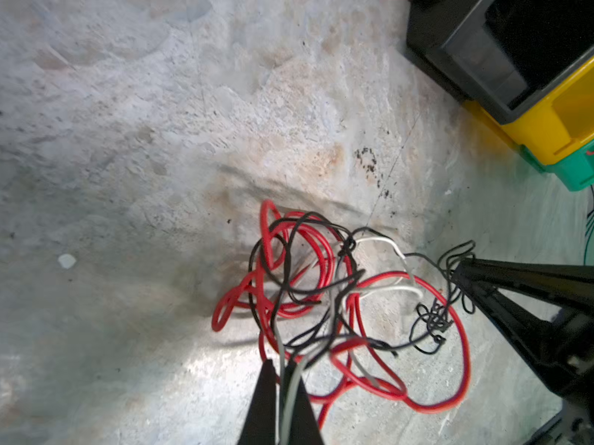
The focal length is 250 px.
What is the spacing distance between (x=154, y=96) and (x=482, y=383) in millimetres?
395

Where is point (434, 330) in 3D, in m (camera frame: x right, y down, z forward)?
(0.121, 0.090, 0.230)

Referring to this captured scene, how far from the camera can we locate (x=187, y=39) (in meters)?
0.106

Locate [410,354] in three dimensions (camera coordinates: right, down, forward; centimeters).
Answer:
(9.2, 10.2, 21.1)

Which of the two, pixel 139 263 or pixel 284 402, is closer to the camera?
pixel 284 402

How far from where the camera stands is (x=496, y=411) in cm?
32.3

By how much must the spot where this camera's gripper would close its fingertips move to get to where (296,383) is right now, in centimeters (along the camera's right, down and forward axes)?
(0.9, -0.6, -1.5)

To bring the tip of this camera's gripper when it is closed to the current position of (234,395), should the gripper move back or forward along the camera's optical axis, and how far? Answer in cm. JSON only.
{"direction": "forward", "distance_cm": 3.0}

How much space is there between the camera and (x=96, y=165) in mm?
88

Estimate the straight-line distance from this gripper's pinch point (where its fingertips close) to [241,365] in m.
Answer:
0.040

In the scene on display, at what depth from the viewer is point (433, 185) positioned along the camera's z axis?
22.2 centimetres

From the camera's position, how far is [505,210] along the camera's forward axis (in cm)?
31.2

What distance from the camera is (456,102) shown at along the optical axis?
0.784 feet

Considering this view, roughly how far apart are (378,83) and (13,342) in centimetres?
22.2

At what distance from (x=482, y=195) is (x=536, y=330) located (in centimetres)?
14.3

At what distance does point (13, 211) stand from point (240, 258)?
8.3 centimetres

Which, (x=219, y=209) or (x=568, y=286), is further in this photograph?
(x=568, y=286)

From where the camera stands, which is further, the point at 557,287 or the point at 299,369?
the point at 557,287

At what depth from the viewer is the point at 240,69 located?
0.120m

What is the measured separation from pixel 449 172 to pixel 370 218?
0.366 ft

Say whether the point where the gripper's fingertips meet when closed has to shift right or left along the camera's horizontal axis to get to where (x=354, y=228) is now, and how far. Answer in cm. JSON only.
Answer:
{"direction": "right", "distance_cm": 4.6}

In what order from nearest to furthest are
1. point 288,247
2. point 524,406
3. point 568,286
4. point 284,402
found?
point 284,402
point 288,247
point 568,286
point 524,406

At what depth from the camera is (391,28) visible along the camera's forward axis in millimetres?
184

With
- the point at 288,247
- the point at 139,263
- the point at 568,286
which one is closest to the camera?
the point at 139,263

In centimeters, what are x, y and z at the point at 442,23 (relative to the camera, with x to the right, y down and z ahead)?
(8.9, -11.5, 16.5)

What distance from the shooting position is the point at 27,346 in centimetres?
7.7

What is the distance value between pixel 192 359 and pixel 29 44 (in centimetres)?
12.6
